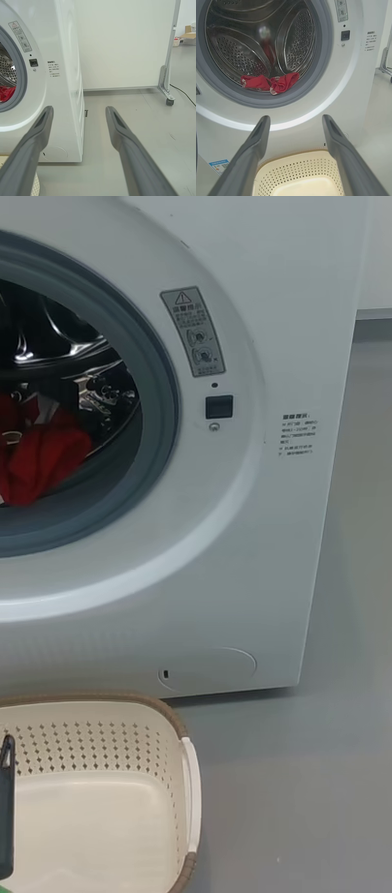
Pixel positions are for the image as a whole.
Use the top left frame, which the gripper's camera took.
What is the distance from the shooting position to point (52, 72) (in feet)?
1.195

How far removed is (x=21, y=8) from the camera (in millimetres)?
290

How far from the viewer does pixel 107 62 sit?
38.98 inches

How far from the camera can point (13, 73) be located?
0.748 metres

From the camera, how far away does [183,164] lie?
2.008 ft

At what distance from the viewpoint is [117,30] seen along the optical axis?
889 millimetres

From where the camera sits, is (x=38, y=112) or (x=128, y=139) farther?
(x=38, y=112)

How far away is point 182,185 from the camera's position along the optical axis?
0.530 metres

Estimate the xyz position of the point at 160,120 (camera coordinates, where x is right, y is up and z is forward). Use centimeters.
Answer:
(37.2, -13.9, 87.5)

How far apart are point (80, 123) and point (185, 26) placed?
309.1 cm

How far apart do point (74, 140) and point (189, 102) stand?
0.919m

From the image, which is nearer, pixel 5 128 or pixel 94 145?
pixel 5 128

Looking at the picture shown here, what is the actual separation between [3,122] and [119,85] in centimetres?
84.0

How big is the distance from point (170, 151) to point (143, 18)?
29.57 inches

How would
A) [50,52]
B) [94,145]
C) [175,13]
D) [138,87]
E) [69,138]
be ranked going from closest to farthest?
[50,52] → [69,138] → [94,145] → [175,13] → [138,87]

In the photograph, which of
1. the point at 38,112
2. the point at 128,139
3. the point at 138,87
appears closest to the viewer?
the point at 128,139

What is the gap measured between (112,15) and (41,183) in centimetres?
96.2

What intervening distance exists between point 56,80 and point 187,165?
64.2 centimetres

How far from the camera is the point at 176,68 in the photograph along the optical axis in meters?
1.678

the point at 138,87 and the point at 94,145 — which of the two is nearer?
the point at 94,145

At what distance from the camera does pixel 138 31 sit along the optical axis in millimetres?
902

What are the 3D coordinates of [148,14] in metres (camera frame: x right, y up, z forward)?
(0.284, 0.480, 0.859)

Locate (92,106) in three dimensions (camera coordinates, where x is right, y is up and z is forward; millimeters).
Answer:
(-43, -60, 1034)
